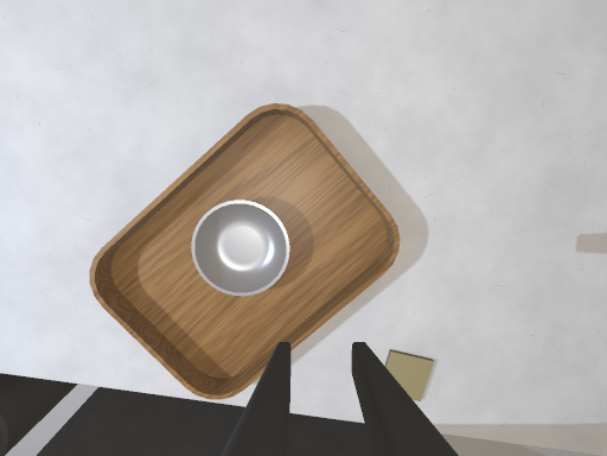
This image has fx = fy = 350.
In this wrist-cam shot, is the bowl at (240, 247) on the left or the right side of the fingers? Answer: left
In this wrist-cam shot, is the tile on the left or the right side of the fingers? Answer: right
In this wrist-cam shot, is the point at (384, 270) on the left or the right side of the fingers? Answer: right
